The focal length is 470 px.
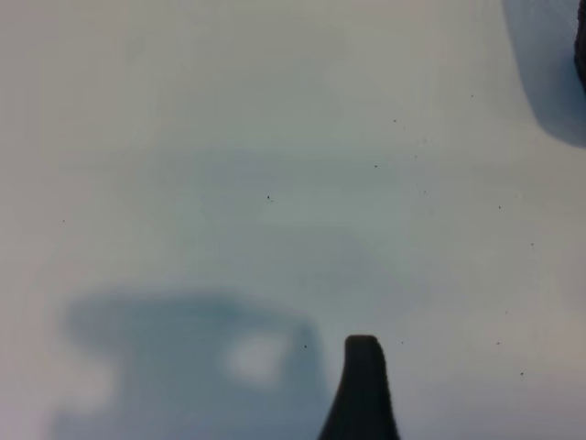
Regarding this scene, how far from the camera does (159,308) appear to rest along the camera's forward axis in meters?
0.264

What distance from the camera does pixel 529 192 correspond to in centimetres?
29.4

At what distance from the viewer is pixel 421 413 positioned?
240mm

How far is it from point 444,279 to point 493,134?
0.358 feet

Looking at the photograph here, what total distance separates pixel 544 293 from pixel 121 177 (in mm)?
260

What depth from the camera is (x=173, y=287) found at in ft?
0.882

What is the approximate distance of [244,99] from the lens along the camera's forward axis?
0.329 meters

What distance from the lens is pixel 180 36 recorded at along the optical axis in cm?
35.1

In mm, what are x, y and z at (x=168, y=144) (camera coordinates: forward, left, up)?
(313, 86, 42)

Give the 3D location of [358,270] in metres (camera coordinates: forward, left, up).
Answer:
(0.271, -0.034, -0.036)

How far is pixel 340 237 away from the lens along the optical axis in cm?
28.1

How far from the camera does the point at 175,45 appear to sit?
0.348m

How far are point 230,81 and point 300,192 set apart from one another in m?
0.102

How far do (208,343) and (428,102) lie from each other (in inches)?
8.38

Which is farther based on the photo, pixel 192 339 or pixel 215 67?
pixel 215 67

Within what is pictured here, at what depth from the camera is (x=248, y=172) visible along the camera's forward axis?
0.304m

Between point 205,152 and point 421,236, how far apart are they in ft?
0.482

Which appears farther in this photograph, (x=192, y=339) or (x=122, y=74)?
(x=122, y=74)

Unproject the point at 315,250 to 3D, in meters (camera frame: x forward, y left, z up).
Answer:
(0.278, -0.010, -0.025)

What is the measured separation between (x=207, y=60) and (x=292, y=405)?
23.8 cm
